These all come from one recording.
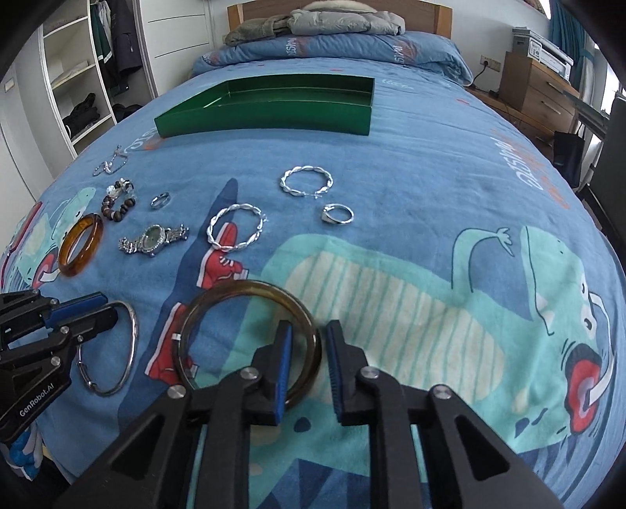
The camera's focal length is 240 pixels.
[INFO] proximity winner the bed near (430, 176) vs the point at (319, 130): bed near (430, 176)
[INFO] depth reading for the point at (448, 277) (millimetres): 120
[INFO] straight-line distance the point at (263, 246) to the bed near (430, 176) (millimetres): 150
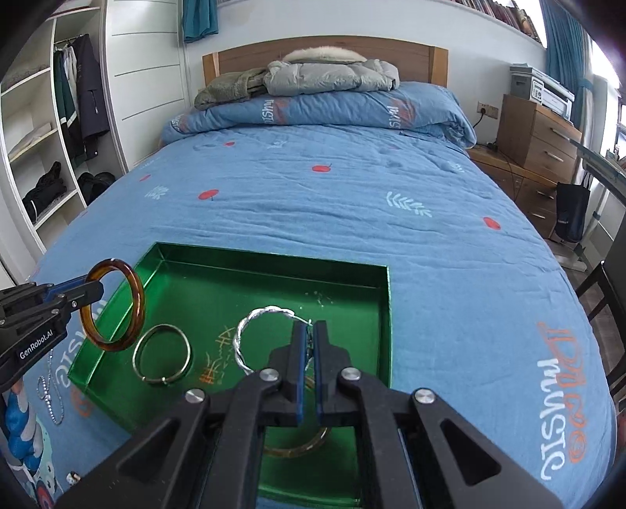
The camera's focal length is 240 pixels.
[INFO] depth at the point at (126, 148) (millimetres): 958
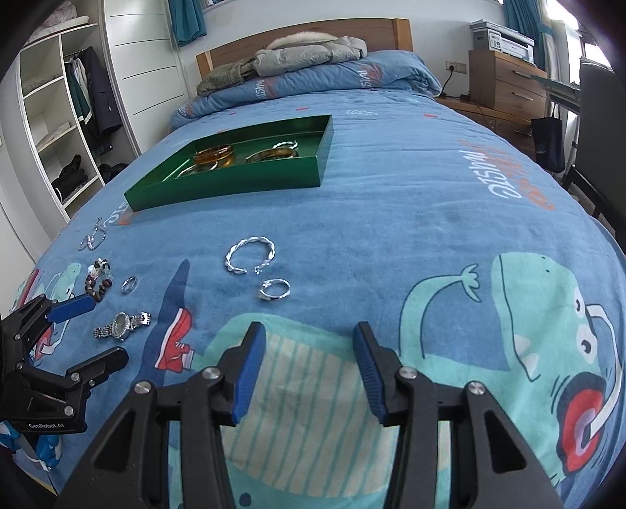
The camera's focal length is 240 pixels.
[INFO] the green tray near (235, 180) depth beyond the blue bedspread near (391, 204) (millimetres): 46
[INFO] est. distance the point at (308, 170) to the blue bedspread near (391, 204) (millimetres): 87
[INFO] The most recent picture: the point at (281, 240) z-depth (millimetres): 183
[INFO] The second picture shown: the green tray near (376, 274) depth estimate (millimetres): 241
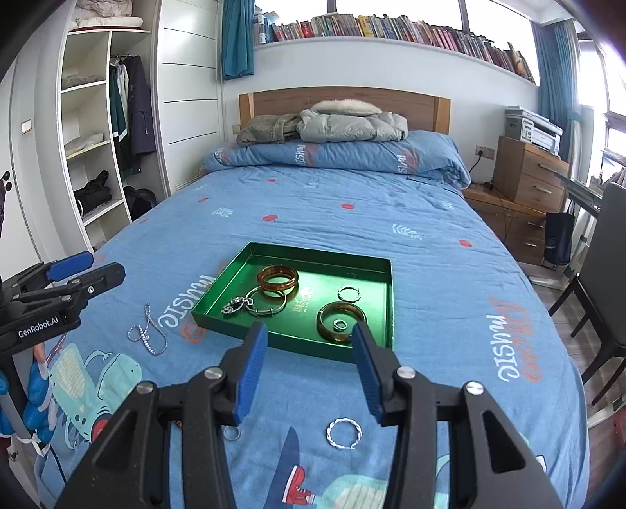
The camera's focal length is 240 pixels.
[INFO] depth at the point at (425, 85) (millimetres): 1181
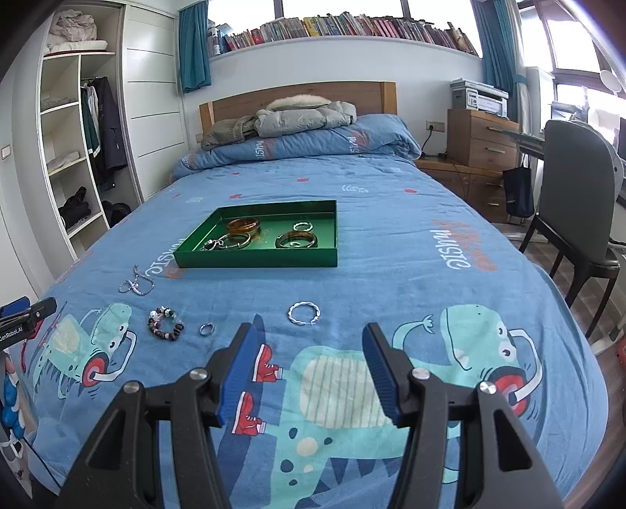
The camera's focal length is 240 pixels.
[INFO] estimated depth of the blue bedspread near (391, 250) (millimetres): 401
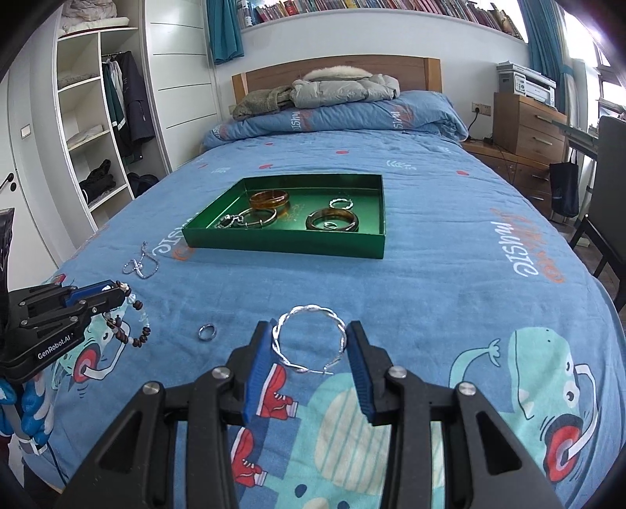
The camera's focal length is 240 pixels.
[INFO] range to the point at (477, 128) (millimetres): 1260
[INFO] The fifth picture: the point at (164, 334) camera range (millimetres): 278
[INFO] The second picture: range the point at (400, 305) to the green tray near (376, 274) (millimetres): 43
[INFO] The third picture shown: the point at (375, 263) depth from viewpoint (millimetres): 153
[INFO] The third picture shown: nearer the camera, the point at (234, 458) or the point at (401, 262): point at (234, 458)
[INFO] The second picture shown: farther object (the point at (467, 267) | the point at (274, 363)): point at (467, 267)
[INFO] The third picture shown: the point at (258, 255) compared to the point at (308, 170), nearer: point at (258, 255)
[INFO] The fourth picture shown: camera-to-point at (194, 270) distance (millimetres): 476
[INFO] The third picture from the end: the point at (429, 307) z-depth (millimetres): 378
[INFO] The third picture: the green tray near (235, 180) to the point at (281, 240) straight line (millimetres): 111
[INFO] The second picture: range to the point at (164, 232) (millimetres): 351
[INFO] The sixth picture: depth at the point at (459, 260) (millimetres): 257
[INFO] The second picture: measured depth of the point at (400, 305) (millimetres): 239
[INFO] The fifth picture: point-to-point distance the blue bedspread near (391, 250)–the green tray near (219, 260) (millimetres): 297
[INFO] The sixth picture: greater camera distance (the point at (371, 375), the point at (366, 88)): point at (366, 88)
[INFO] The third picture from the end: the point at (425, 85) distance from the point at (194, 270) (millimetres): 1776
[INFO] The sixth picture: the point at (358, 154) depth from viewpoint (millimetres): 692
